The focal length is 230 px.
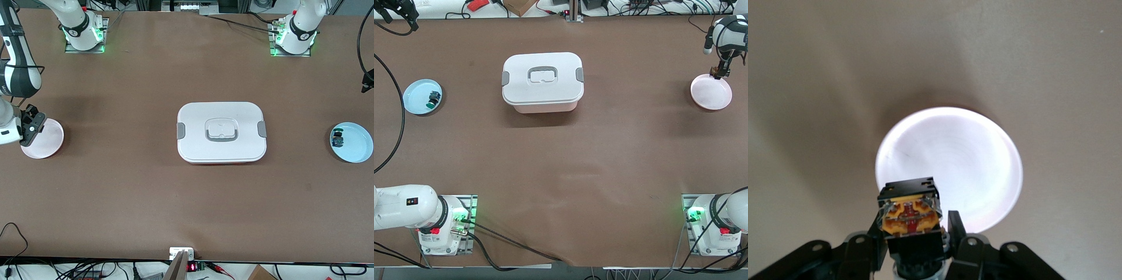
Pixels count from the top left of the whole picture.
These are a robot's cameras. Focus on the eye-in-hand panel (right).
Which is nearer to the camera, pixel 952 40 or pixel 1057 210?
pixel 952 40

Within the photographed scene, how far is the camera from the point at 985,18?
9.48 inches

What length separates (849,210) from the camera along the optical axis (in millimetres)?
344

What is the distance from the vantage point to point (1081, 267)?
1.107 feet

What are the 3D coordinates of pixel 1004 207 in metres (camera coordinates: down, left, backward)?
(0.088, -0.090, -0.299)

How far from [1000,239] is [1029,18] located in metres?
0.295

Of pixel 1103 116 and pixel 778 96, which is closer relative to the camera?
pixel 1103 116

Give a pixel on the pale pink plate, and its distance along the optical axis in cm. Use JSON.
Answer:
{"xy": [958, 164], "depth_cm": 29.5}

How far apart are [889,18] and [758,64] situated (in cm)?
17.9

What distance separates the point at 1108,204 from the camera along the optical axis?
0.299 m

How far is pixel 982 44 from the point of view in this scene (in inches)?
9.84

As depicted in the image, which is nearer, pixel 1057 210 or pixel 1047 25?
pixel 1047 25

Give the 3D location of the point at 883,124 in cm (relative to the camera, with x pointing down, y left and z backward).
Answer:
(-2.1, 6.8, -29.3)

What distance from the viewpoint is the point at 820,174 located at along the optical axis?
32.8cm

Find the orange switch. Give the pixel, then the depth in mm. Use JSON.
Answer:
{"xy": [910, 213], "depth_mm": 124}

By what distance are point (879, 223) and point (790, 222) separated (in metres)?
0.326

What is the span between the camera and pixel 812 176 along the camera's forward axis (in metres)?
0.330

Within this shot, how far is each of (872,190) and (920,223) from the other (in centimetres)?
22.1

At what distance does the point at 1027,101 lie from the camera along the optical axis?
0.266m
